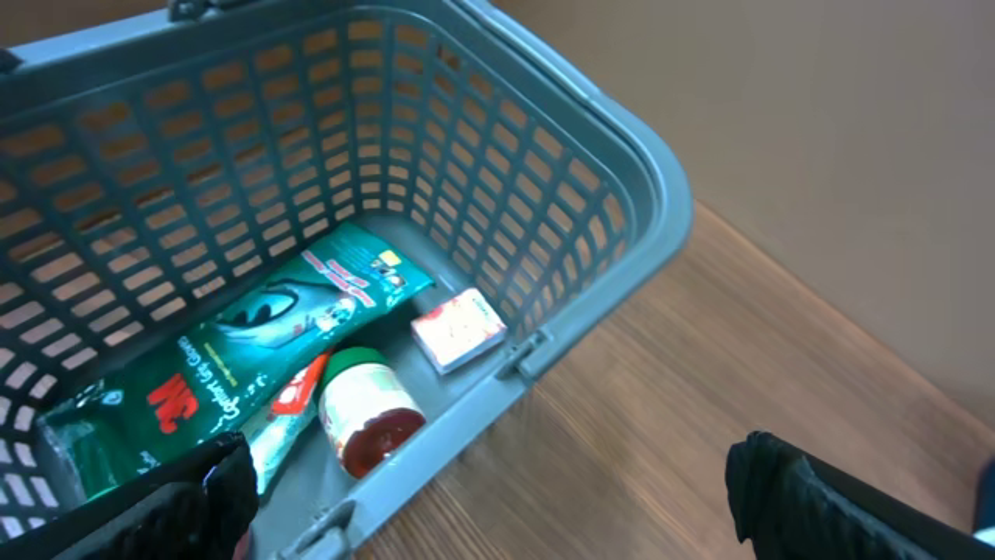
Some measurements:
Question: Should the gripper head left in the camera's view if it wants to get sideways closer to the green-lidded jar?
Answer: yes

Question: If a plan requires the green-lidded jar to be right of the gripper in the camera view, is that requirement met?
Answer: no

